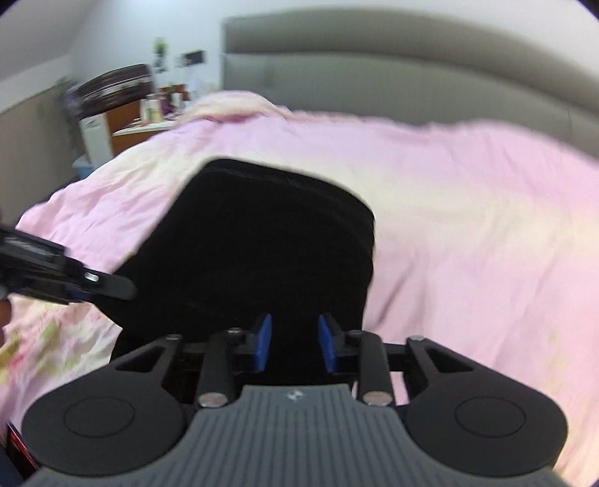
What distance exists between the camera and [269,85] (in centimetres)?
103.6

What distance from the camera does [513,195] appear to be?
443 millimetres

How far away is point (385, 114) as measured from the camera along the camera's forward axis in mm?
893

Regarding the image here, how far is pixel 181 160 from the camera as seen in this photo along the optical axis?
616mm

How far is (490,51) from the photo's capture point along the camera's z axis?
645 millimetres

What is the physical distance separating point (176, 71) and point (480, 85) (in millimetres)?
1676

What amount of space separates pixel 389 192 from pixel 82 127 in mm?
2087

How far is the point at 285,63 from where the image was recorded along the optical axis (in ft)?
3.236

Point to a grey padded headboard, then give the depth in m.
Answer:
(374,56), 0.855 m

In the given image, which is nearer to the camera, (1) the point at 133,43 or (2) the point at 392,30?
(2) the point at 392,30

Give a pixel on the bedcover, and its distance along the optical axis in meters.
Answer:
(468,225), 0.385 meters

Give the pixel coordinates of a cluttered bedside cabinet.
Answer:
(131, 112)

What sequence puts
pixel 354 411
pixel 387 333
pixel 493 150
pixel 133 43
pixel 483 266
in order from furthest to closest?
pixel 133 43 > pixel 493 150 > pixel 483 266 > pixel 387 333 > pixel 354 411

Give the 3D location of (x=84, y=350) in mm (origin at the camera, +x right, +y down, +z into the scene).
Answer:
(-241, 112, 232)

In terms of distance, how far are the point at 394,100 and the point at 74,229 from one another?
104.3 centimetres

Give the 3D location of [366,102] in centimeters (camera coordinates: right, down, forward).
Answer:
(25.8, -55.6, 91.0)

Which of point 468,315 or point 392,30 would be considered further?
point 392,30

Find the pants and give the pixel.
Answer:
(270, 232)

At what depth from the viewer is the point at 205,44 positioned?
1.208 meters

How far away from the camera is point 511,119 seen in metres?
0.694

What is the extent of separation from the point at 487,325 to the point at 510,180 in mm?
439
